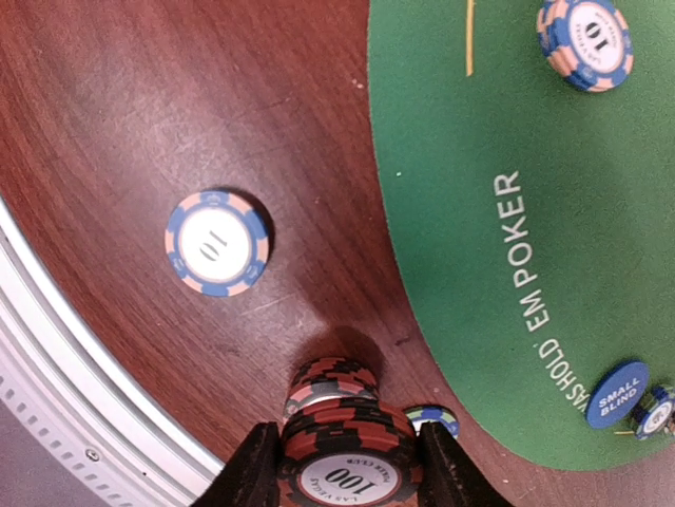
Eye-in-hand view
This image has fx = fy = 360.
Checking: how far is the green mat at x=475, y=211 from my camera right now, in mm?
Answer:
125 millimeters.
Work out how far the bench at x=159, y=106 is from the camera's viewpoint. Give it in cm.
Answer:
11.3 centimeters.
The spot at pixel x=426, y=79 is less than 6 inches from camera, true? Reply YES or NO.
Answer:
YES.
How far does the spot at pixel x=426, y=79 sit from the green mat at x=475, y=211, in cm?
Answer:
5.1 centimeters.
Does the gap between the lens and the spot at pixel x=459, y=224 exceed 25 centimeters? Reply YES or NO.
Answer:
NO.
